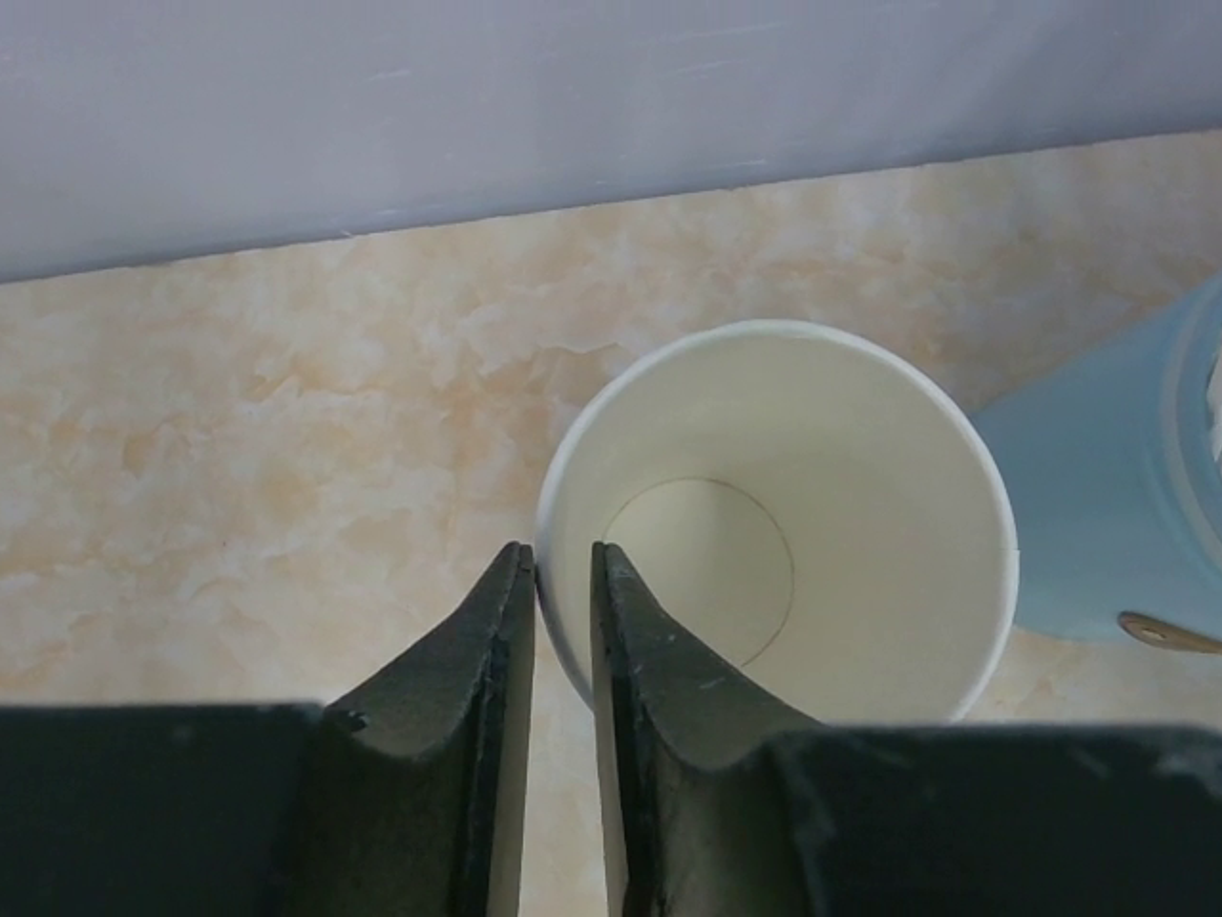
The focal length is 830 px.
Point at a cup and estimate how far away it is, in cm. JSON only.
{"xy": [781, 469], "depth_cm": 19.5}
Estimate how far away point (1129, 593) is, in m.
0.235
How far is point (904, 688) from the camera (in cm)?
15.6
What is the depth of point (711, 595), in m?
0.215
